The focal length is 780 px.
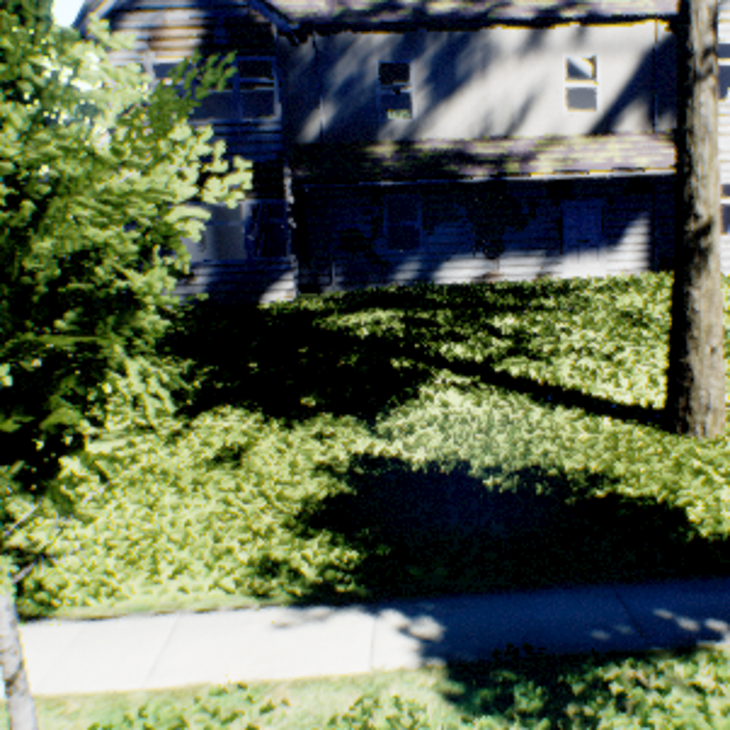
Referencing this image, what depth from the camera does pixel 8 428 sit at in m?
4.13

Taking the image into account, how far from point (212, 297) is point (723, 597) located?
16.1 m

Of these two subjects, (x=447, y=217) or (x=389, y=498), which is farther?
(x=447, y=217)

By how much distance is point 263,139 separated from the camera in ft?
65.0

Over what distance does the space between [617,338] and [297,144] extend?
35.2 ft

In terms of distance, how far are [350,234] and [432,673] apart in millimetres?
16362

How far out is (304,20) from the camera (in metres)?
20.2

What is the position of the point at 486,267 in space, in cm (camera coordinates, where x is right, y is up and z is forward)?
(346, 274, 2126)

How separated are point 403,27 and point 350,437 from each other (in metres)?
13.0

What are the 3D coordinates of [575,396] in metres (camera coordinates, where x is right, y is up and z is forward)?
(3.39, -0.48, 12.01)

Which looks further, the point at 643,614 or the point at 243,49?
the point at 243,49

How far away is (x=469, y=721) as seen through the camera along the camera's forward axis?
5.45m

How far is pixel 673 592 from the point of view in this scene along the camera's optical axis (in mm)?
6901

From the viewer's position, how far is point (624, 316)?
1611cm

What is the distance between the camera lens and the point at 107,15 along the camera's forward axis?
765 inches

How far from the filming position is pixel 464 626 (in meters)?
6.72

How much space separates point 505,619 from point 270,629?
2.06 m

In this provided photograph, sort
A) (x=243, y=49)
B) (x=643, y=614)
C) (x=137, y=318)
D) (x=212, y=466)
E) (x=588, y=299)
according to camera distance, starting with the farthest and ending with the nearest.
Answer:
1. (x=243, y=49)
2. (x=588, y=299)
3. (x=212, y=466)
4. (x=643, y=614)
5. (x=137, y=318)

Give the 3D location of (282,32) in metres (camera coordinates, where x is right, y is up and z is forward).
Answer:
(-2.02, 8.58, 19.99)

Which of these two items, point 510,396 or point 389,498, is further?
point 510,396

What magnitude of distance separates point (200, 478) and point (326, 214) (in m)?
12.3

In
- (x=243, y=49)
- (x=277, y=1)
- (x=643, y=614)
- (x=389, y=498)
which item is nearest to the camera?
(x=643, y=614)

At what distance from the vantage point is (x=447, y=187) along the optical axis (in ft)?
68.5
